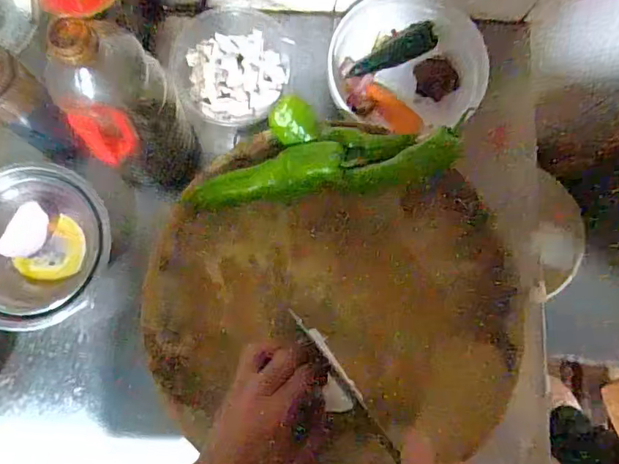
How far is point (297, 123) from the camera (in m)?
0.504
